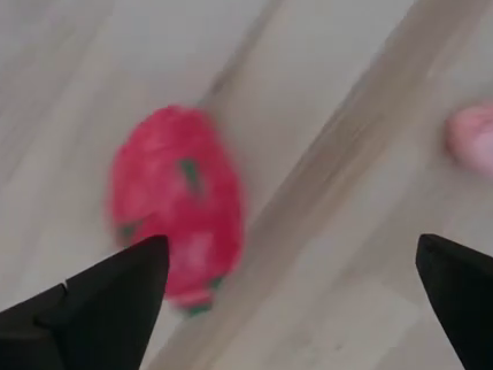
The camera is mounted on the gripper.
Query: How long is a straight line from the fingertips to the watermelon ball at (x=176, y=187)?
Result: 42 millimeters
